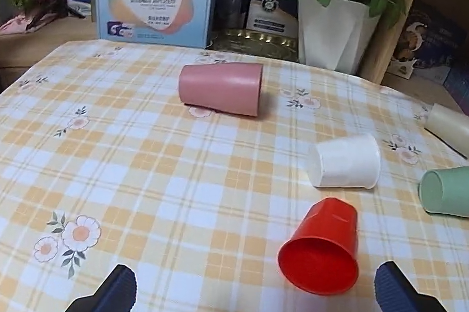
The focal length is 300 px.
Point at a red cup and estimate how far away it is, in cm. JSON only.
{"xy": [318, 261], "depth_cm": 24.8}
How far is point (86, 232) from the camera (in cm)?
23.7
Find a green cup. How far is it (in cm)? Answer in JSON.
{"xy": [464, 191], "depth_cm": 29.6}
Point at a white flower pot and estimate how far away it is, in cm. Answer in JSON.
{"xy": [334, 34], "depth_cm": 48.3}
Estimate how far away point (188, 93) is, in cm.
36.7
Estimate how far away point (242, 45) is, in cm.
64.2
